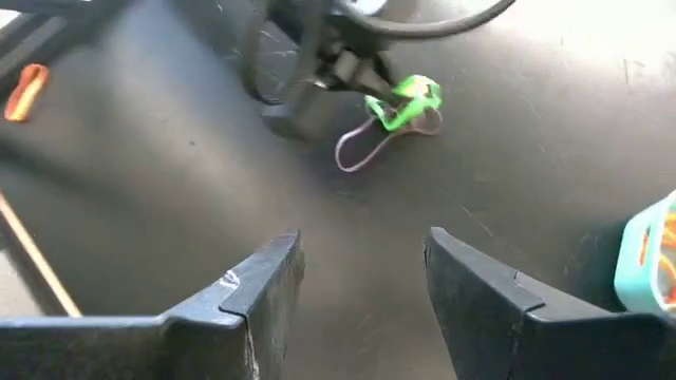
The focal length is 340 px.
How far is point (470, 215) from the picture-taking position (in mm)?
318

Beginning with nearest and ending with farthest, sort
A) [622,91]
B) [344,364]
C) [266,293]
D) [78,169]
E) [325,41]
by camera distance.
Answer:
[266,293] < [325,41] < [344,364] < [622,91] < [78,169]

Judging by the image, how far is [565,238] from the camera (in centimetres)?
30.1

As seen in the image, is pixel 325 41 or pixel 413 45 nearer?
pixel 325 41

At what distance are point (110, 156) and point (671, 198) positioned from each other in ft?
1.73

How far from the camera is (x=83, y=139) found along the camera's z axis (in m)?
0.41

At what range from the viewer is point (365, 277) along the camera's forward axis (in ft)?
1.03

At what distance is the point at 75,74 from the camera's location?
0.44m

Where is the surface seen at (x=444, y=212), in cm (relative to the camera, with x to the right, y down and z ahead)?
(10.0, 2.1, 32.2)

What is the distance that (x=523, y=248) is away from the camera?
0.30 meters

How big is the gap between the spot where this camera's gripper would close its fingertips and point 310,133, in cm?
16.3

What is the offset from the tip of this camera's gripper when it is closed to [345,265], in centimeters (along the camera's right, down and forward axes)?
(-0.2, 5.1, 21.0)

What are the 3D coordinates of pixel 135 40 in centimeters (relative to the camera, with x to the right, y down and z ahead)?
(-26.3, -19.6, 44.5)

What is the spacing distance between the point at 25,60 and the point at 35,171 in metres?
0.16

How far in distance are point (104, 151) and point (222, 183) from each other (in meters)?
0.16

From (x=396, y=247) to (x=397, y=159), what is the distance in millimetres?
87

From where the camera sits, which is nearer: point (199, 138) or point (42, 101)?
point (199, 138)

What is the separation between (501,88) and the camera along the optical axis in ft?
1.16

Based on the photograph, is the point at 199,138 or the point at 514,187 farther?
the point at 199,138

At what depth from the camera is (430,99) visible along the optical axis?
333 millimetres

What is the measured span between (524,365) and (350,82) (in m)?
0.24

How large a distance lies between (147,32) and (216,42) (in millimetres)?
104

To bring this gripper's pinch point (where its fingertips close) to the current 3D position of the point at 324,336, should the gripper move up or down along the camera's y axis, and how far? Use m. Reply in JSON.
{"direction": "down", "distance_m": 0.110}

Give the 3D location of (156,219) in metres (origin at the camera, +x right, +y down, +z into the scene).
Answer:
(-0.190, 0.030, 0.361)

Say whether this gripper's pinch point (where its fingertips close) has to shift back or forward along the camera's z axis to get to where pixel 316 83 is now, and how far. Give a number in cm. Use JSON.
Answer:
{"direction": "forward", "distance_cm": 15.3}

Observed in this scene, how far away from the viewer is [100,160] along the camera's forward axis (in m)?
0.39

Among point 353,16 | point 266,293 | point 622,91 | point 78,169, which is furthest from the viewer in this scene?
point 78,169
